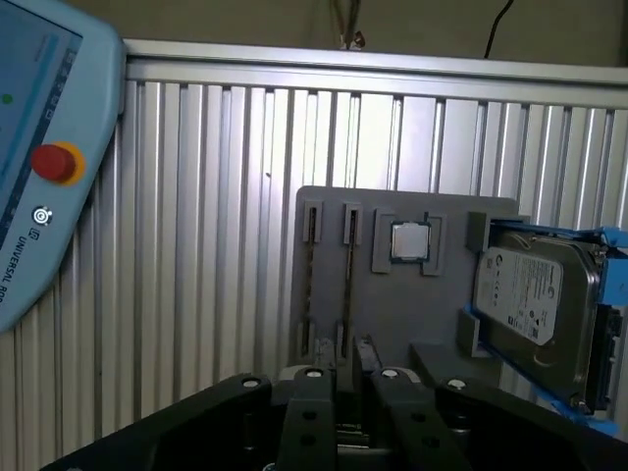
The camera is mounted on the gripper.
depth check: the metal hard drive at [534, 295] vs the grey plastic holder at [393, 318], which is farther The grey plastic holder.
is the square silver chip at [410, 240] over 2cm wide Yes.
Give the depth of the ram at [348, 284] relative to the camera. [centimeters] About 36.2cm.
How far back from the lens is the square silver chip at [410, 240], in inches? About 13.7in.
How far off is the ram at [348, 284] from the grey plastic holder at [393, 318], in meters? About 0.055m.
